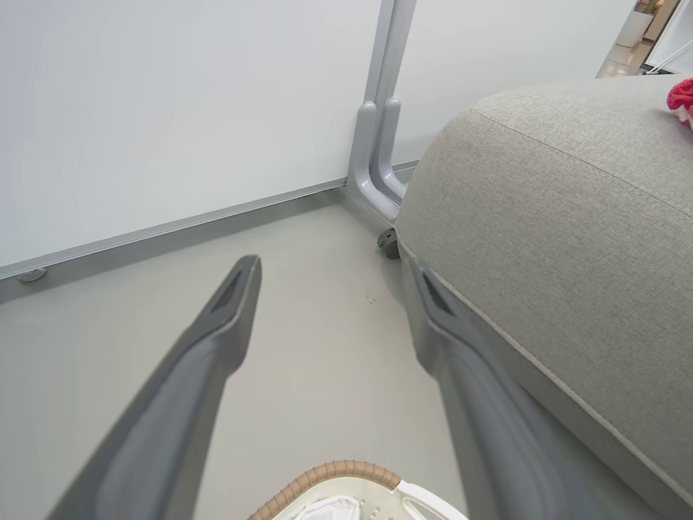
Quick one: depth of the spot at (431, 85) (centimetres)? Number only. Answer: 78.5
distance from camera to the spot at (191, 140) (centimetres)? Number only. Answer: 53.9
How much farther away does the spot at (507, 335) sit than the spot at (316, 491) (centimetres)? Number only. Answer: 18.0
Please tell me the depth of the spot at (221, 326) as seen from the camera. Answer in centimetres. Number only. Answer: 8.8
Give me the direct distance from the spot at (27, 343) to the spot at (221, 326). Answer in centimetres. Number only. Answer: 58.1
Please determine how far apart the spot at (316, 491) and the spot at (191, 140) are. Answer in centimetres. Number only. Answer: 50.9
